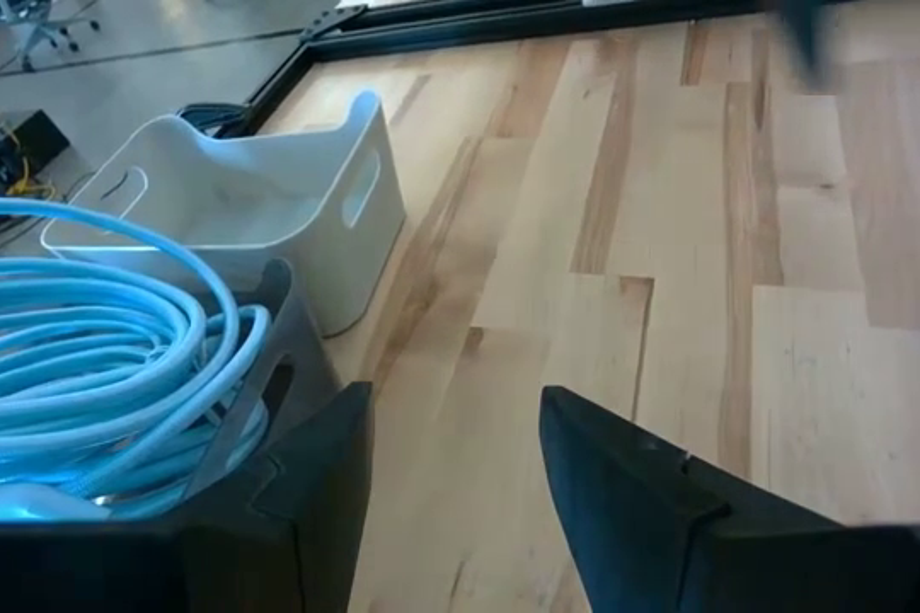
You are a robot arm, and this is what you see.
How far do the fingertips need to slide left or right to match up with the white bin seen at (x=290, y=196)?
(A) left by 100 mm (B) right by 100 mm
(A)
The white bin — how far ahead of the fingertips along the approach axis?
(A) 75 mm (B) 157 mm (C) 327 mm
(C)
